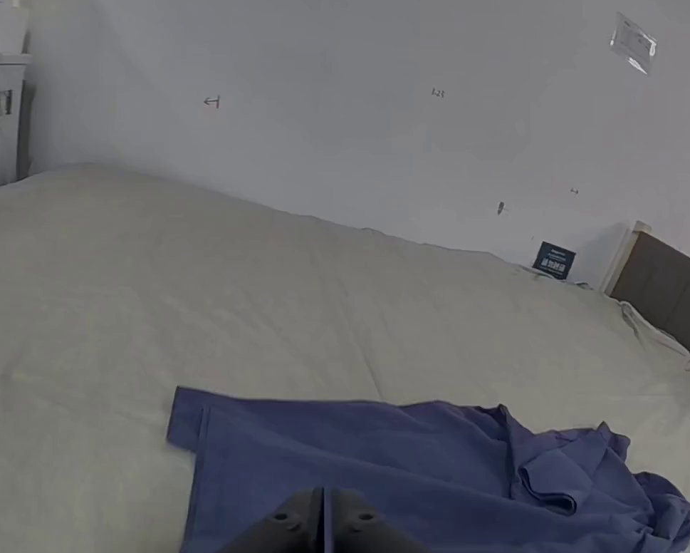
Q: Let me know the depth of the spot at pixel (375, 469). Tell me briefly.
A: 36.0 centimetres or so.
Q: Looking at this photo, is the spot at pixel (456, 283) farther from the camera than the spot at pixel (372, 179)? Write 1 for yes and 0 for no.
A: 0
Q: How far is the spot at pixel (160, 232) from me, looking through this camera? Tell me briefly.
A: About 72.8 centimetres.
